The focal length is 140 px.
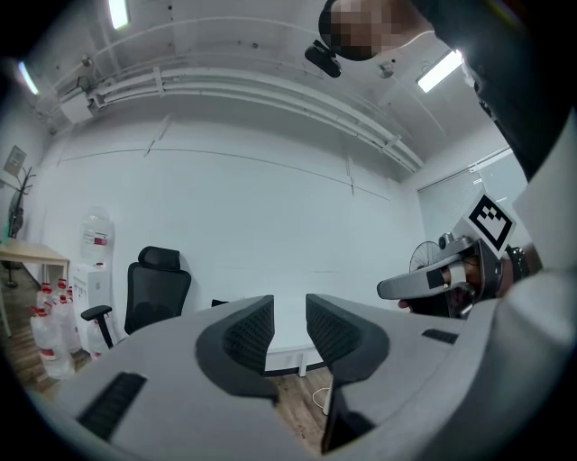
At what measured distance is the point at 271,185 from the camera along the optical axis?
137.7 cm

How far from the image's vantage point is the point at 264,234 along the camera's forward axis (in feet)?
4.017

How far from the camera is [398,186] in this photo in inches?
89.19

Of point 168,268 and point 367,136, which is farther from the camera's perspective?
point 367,136

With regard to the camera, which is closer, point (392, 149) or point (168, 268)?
point (168, 268)

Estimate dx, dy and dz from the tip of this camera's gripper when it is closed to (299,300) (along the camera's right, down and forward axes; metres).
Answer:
(0.079, 0.587, 1.055)

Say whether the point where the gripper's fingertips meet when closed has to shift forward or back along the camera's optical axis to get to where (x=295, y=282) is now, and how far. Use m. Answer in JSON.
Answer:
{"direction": "forward", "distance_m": 1.088}

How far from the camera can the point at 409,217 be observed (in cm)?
211.1

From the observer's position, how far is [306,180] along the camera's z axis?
5.013ft

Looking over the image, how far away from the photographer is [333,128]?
205.3 centimetres

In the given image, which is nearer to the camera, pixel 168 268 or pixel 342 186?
pixel 168 268

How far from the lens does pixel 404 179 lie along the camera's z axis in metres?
2.245

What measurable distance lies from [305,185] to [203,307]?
155.6 centimetres

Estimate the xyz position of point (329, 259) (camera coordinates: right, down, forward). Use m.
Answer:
(0.407, 0.302, 1.362)

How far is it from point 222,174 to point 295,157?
0.892m

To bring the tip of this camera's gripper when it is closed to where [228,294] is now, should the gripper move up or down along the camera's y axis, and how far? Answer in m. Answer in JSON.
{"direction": "down", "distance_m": 0.475}

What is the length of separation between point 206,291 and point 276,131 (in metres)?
2.033

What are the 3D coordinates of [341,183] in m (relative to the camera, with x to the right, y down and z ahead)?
(0.685, -0.641, 1.708)

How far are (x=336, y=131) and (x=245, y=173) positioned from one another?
6.222ft

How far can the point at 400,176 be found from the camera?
2312 millimetres

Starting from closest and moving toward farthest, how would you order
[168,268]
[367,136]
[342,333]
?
1. [342,333]
2. [168,268]
3. [367,136]

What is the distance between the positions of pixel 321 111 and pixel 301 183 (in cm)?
92.8

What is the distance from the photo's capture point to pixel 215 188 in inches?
46.63

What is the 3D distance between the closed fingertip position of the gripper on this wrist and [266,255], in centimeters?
110.6

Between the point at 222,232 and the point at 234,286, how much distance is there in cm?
47.4

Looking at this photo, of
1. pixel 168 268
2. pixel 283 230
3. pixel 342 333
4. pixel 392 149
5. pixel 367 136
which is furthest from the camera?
pixel 392 149

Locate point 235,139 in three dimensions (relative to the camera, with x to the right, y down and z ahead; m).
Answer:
(-0.654, -1.105, 1.388)
